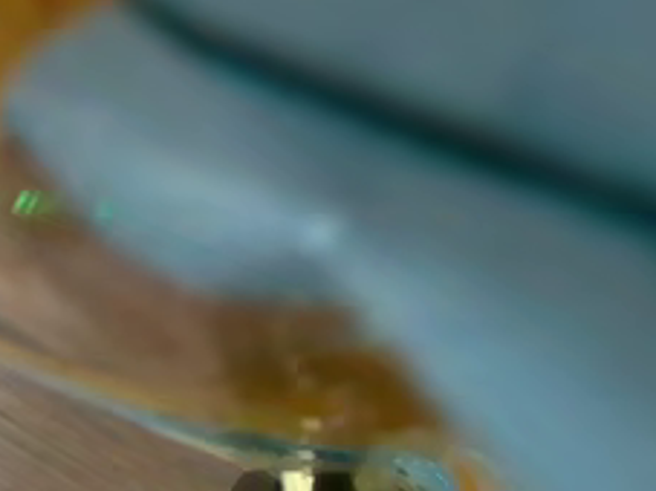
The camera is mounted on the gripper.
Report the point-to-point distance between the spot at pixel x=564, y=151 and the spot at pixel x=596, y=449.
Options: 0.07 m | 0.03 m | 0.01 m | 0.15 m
0.03 m
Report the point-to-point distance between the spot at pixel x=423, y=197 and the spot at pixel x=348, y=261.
0.01 m
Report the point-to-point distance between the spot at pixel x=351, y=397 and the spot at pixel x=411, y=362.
0.01 m
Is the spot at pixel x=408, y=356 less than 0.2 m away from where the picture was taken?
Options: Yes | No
Yes
